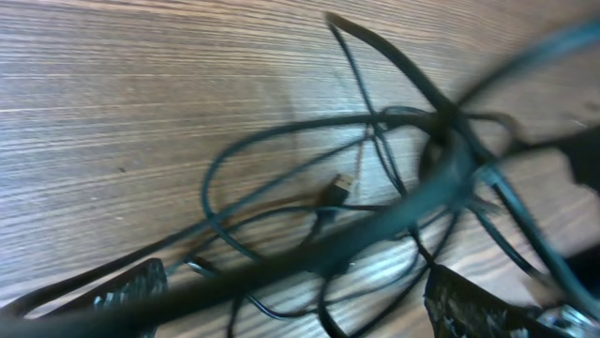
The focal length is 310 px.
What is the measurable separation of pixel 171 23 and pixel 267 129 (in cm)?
7.9

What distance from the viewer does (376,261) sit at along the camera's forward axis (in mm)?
254

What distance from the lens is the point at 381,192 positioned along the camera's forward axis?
9.93 inches

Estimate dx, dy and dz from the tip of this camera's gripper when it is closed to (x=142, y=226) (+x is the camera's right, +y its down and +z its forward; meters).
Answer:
(-0.082, -0.004, 0.064)

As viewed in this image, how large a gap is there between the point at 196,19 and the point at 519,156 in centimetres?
40.3

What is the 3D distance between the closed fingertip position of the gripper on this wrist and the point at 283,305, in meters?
0.128

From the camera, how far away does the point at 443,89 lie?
290mm

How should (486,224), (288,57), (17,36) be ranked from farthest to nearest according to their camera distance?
(486,224)
(288,57)
(17,36)

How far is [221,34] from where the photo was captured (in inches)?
6.91

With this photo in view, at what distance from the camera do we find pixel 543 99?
1.340 ft

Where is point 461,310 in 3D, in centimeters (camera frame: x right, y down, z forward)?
(4.1, 3.5, 7.6)

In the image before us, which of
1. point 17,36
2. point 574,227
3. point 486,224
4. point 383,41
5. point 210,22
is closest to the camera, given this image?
point 17,36

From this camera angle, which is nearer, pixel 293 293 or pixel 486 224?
pixel 293 293

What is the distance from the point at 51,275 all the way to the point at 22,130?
0.067 metres

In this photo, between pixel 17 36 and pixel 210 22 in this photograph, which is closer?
pixel 17 36

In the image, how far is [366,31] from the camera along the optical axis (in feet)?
0.767

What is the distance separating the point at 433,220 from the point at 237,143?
0.686 ft

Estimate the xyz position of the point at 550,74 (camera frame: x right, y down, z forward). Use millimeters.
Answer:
(347, -132, 417)

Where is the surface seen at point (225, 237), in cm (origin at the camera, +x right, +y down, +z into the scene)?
(-4.5, 4.0, 18.4)

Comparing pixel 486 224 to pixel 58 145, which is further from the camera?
pixel 486 224

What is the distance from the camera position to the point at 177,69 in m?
0.164

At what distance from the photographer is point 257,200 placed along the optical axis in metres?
0.194

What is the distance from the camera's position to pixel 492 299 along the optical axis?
0.229ft

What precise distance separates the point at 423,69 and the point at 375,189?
0.119m

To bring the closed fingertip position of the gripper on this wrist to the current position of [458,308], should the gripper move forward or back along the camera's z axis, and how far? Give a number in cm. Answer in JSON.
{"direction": "back", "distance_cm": 1.8}

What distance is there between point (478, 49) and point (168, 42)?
0.308 meters

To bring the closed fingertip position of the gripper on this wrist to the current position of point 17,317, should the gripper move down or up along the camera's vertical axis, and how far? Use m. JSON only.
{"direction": "down", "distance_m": 0.032}
